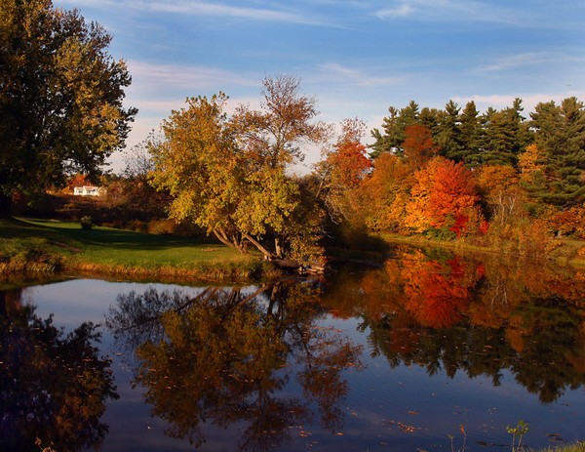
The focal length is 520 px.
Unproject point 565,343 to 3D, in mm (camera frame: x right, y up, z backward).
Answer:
(10092, -4333, -19422)

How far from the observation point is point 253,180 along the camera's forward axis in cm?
2988

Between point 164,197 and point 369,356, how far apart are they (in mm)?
37311

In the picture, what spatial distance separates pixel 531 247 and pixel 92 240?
41806 millimetres

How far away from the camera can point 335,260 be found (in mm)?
43406

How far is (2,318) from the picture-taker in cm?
1789

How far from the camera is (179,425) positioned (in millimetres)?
10984

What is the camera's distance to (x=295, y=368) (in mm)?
15102

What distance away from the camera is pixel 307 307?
2355cm

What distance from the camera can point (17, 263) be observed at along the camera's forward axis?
26359mm

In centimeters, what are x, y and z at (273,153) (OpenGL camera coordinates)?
(-116, 439, -3188)

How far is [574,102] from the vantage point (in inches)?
2402

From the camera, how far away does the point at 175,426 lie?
10.9m

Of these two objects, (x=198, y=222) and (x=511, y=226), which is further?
(x=511, y=226)

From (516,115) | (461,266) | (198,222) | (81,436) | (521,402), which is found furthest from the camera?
(516,115)

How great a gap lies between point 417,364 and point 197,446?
26.5 ft

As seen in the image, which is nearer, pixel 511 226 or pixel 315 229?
pixel 315 229

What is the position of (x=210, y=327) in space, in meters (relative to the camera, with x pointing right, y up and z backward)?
(-2.96, -3.65, -18.86)

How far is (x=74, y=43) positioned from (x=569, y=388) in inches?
1205

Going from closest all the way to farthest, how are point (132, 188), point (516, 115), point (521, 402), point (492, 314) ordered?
point (521, 402), point (492, 314), point (132, 188), point (516, 115)

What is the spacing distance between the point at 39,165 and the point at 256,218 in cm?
1308

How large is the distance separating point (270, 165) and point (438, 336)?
16192mm
